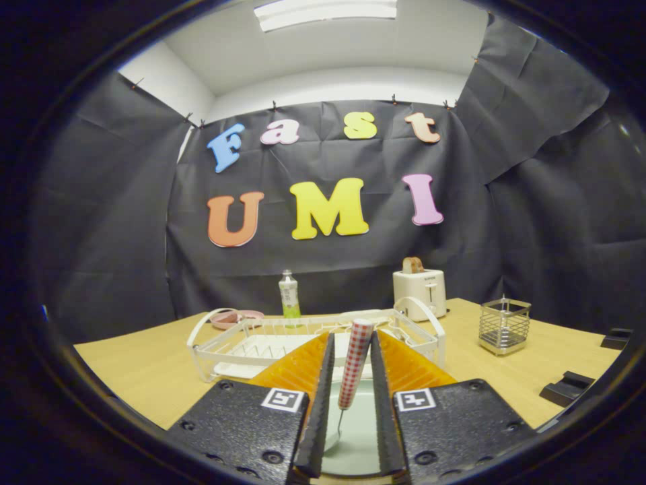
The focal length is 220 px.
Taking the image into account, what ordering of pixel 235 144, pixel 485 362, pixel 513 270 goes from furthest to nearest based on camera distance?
pixel 235 144, pixel 513 270, pixel 485 362

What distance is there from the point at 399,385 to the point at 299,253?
90.3 centimetres

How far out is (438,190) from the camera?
95.3 centimetres

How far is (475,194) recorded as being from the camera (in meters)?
0.919

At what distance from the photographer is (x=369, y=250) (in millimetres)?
940

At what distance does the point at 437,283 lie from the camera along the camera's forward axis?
0.555 metres

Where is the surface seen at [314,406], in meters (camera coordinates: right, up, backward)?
(-0.007, -0.074, -0.062)

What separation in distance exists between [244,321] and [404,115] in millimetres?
1458

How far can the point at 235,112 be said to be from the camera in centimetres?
122.2

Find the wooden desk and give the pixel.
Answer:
[141,377]

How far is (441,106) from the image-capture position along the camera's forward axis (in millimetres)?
1053

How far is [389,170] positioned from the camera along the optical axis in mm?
1005

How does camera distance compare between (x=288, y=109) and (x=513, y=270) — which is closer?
(x=513, y=270)

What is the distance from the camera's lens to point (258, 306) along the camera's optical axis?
93.0 centimetres

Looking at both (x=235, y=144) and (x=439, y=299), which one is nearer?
(x=439, y=299)

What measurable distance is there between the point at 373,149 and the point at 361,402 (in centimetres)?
118.0

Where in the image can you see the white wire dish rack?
(242,343)

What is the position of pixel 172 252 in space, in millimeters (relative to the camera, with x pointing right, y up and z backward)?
(-828, -55, -962)

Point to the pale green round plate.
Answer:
[356, 438]

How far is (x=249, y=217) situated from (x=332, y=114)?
0.849 m

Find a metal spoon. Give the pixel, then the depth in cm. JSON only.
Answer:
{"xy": [354, 364], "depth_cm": 12.8}
